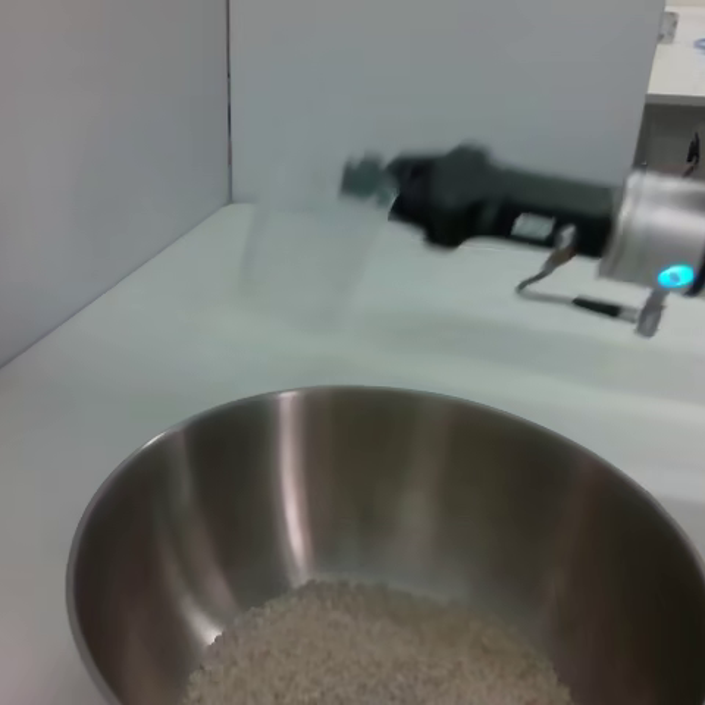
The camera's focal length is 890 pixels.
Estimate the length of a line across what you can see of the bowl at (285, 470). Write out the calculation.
Real size ≈ 21.7 cm
Edges: (72, 545), (692, 545)
Size in pixels = 692 − 72 = 620 px
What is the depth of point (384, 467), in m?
0.417
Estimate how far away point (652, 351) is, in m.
0.626
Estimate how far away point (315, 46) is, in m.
0.825
